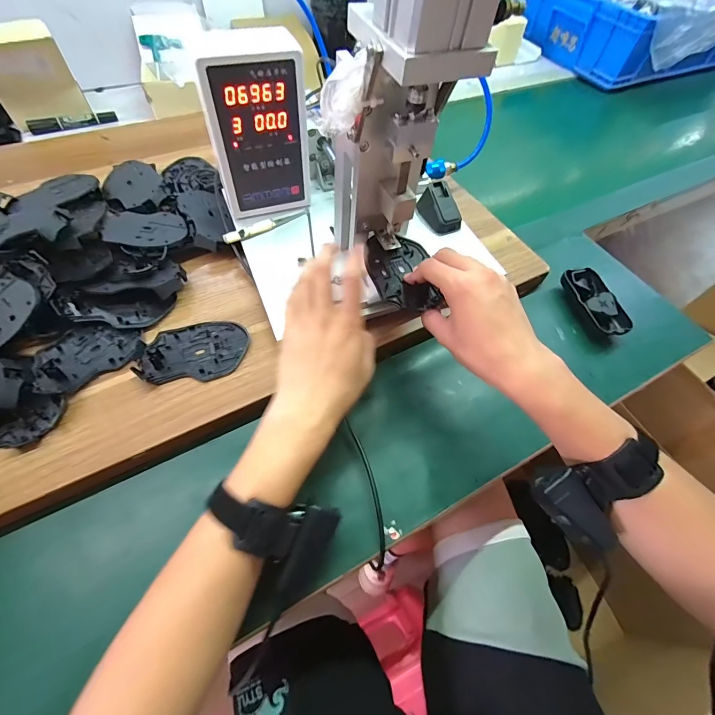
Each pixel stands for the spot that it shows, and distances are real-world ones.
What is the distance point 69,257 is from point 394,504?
0.47 metres

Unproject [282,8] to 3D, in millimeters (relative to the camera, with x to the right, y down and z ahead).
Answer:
(-153, -718, 751)

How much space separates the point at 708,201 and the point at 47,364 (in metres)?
1.29

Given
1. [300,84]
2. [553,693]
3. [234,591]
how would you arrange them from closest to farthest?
[234,591], [300,84], [553,693]

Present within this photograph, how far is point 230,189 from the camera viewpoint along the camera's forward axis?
451mm

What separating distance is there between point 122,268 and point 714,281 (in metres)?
1.31

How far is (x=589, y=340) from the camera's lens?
0.49 meters

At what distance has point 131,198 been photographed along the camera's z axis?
0.50 meters

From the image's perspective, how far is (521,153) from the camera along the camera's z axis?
1.18 m

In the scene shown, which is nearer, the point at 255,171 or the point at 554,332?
the point at 255,171

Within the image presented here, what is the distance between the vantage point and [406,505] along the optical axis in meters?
0.36

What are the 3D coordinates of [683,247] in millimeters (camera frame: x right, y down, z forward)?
(850, -288, 953)

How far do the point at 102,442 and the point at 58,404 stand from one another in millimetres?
63

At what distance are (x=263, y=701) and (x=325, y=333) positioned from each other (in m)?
0.39

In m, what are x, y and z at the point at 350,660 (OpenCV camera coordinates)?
(-0.009, 0.396, 0.477)

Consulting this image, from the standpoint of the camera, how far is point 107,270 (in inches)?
16.89

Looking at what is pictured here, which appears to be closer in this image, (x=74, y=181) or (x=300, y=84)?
(x=300, y=84)

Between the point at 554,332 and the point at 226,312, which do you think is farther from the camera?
the point at 554,332

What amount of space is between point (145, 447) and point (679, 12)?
126.7cm

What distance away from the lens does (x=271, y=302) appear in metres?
0.42

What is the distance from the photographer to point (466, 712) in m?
0.45

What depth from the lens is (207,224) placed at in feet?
1.53

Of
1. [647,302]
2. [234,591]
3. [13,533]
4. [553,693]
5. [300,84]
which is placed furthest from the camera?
[647,302]
